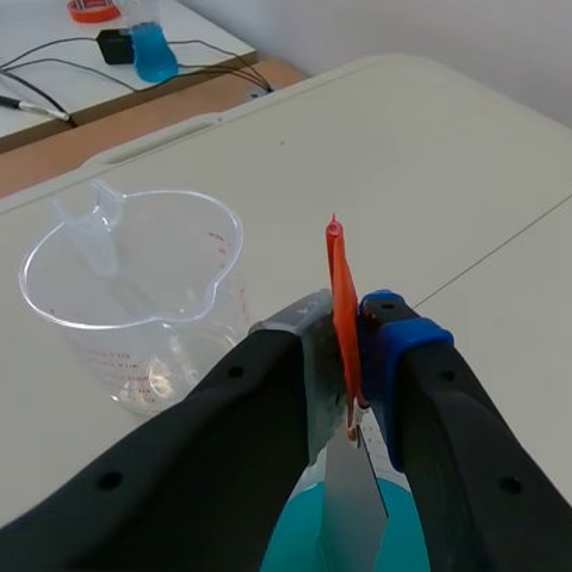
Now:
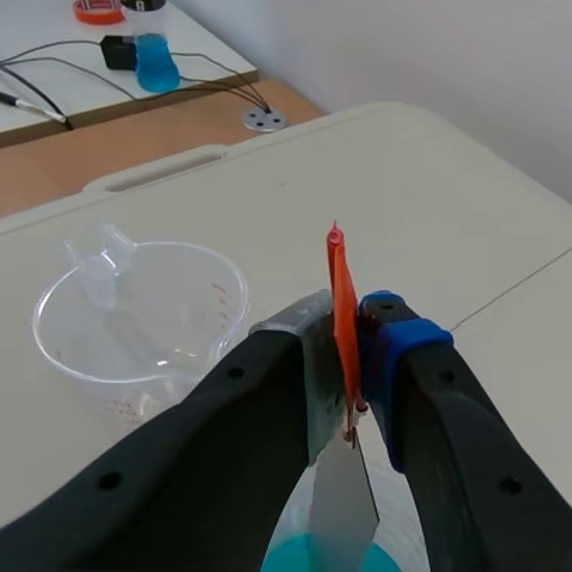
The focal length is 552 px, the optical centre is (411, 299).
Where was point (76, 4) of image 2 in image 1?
[71, 5]
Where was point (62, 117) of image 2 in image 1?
[65, 114]
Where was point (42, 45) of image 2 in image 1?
[40, 45]
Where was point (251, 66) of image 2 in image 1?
[249, 47]
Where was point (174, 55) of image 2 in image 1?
[171, 43]
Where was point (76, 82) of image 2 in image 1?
[76, 79]
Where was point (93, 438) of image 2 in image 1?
[102, 403]
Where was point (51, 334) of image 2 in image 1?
[42, 291]
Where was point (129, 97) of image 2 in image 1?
[130, 89]
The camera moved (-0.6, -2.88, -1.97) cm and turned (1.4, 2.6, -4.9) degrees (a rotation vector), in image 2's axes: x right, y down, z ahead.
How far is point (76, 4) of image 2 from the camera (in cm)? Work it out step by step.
Same point in image 1: (71, 5)
Lens distortion: too large to triangulate
Estimated depth ≈ 107.2 cm
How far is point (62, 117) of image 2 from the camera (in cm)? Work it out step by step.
Same point in image 1: (65, 114)
Lens distortion: too large to triangulate
Estimated depth ≈ 83.5 cm
